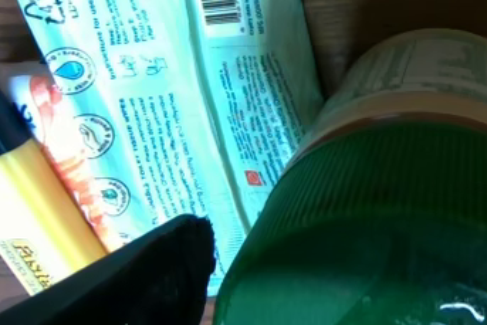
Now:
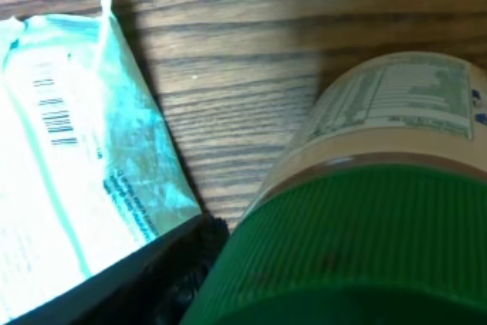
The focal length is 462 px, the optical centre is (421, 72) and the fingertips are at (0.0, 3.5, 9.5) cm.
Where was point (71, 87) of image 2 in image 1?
out of view
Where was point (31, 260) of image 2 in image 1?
[175, 137]
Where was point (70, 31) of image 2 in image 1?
out of view
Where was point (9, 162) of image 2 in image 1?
[165, 36]
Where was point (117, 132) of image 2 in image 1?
[275, 9]
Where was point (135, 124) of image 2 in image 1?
[286, 7]
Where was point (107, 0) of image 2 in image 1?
out of view
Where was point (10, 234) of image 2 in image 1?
[158, 108]
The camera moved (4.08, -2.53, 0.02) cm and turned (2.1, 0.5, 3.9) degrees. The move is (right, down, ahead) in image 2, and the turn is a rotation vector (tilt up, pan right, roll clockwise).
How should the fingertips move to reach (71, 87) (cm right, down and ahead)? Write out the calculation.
Match in image 1: out of view, so can't triangulate
Depth ≈ 11.8 cm
Right of the camera ≈ -9.1 cm
Down from the camera ≈ 0.4 cm
Offset = (right, down, depth) - fingertips = (-9.1, 0.4, 11.8) - (0.0, 3.5, 9.5) = (-9.1, -3.1, 2.3) cm
Between the fingers? no
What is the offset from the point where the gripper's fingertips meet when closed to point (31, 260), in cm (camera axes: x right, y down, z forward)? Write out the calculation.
Match in image 1: (175, 137)
Lens distortion: small
Without the rotation = (175, 137) rotated by (-2.1, -0.5, -3.9) degrees = (174, 172)
Disparity in x = 174 - 31 = 143 px
Pixels from centre = 174 - 421 = -247 px
Depth = (focal length × move right - pixels from centre × move ahead) / disparity = (462 × 4.08 - (-247) × 0.02) / 143 = (1884.96 - (-4.94)) / 143 = 1889.9 / 143 = 13.2 cm
Right of the camera ≈ -11.3 cm
Down from the camera ≈ 5.4 cm
Offset = (right, down, depth) - fingertips = (-11.3, 5.4, 13.2) - (0.0, 3.5, 9.5) = (-11.3, 1.9, 3.7) cm
Between the fingers? no
